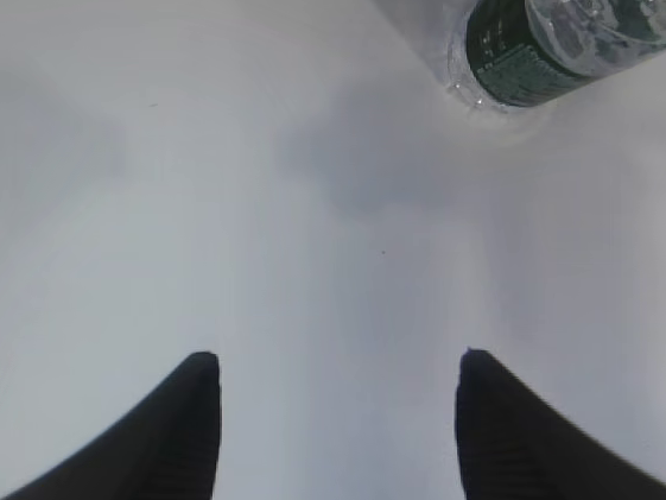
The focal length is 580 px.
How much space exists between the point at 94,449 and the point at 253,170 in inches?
8.78

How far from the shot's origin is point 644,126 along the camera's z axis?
1.124 feet

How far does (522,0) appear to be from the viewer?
239 mm

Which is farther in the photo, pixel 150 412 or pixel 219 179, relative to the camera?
pixel 219 179

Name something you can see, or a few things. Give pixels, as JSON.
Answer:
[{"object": "water bottle", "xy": [568, 29]}]

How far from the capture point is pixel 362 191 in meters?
0.307

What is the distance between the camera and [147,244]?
28.4 cm

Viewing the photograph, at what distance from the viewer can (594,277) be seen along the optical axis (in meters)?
0.337

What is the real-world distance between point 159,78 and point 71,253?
94mm

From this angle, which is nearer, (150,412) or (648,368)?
(150,412)

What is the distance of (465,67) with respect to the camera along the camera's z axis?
0.295 metres

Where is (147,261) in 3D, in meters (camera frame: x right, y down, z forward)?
(-0.090, 0.006, 0.284)

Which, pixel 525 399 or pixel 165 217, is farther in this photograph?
pixel 165 217

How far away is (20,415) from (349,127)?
0.210 m

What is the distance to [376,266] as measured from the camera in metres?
0.309

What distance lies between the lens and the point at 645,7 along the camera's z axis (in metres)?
0.199

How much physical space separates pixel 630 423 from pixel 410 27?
256 mm

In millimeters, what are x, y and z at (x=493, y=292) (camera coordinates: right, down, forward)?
(88, 24, 323)
